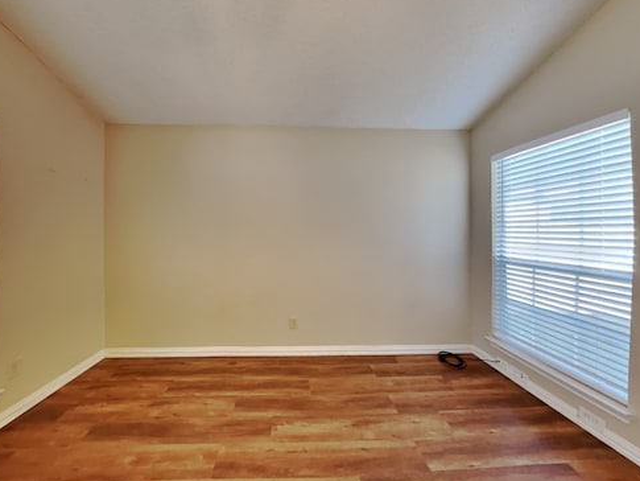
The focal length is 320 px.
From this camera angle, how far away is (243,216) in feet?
10.4

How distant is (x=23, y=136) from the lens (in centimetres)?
207

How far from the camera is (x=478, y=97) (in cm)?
282

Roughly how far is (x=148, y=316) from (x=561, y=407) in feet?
11.4

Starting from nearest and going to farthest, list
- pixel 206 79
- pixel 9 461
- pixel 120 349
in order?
pixel 9 461 → pixel 206 79 → pixel 120 349

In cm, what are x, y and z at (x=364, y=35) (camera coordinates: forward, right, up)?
(210, 28, 136)

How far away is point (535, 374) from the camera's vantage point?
2.68 metres

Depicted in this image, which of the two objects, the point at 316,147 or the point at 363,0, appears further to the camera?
the point at 316,147

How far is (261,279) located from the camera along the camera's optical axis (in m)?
3.22

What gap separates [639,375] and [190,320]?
10.8 feet

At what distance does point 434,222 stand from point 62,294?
3441 millimetres

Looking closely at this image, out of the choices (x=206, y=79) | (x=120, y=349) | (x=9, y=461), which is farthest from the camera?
(x=120, y=349)

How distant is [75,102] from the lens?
2560mm

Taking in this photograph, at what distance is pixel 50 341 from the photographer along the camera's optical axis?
237 cm

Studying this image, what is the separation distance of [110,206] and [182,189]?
28.6 inches

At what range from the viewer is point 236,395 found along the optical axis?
246 cm

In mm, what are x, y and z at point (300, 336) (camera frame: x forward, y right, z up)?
(3276, -222, -960)

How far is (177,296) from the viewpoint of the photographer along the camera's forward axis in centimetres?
313

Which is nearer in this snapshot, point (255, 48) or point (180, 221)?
point (255, 48)

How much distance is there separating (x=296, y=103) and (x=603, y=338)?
2.75m

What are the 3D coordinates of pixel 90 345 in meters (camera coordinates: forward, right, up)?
(2.85, -2.14, -0.96)

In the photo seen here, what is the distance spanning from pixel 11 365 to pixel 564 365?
3807 millimetres
